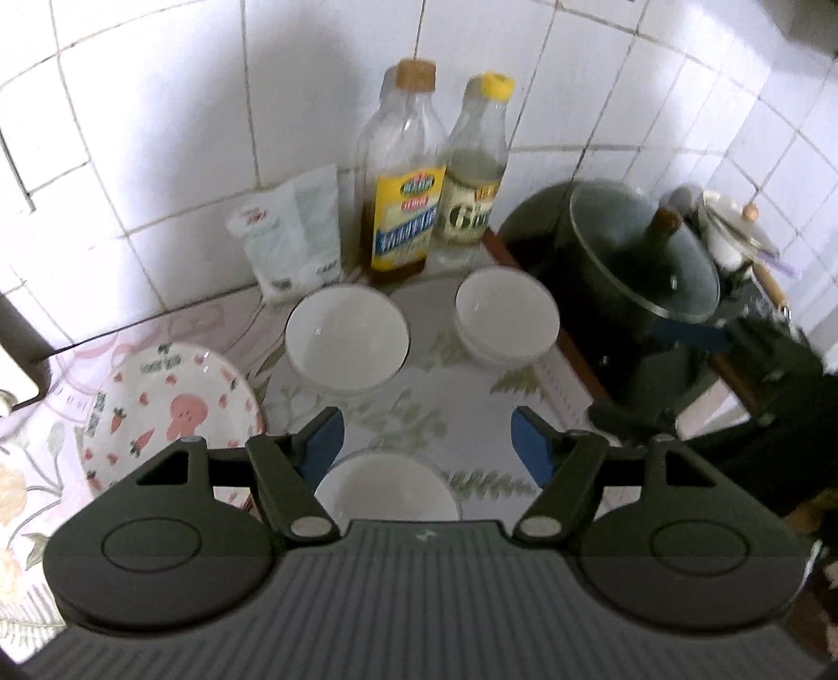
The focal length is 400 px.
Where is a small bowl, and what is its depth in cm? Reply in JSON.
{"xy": [505, 319], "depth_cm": 41.7}
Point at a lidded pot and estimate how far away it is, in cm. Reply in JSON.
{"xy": [638, 272], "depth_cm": 40.7}
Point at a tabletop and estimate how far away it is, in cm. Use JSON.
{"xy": [419, 412], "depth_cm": 38.3}
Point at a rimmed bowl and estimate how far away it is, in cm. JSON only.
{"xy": [345, 340], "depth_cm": 38.6}
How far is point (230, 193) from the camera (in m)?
0.33
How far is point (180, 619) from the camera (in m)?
0.03
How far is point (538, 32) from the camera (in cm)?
31.4
